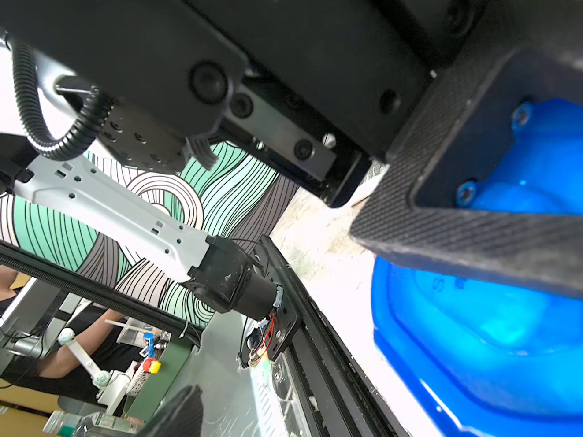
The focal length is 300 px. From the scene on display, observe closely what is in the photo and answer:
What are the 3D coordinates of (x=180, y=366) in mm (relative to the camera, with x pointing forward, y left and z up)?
(761, 276, -349)

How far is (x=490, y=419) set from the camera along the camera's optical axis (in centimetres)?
5.2

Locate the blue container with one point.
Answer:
(549, 336)

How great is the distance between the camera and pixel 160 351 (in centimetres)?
79.4

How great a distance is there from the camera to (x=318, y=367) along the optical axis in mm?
313

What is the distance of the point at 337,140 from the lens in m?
0.089

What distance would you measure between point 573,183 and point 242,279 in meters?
0.424

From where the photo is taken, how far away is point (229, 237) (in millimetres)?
780

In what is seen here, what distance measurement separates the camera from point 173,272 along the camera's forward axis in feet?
1.306

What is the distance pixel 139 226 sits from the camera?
37.3 cm

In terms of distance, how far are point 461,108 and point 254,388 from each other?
42.9 cm

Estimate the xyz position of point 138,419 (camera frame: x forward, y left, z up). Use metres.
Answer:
(0.761, 0.381, -0.473)

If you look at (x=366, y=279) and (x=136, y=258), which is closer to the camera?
(x=366, y=279)

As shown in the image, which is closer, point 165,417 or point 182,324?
point 165,417

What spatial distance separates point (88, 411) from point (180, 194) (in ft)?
1.679

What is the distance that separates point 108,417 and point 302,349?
0.637 metres

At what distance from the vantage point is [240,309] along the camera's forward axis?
45.1 cm

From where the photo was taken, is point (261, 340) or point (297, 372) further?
point (261, 340)
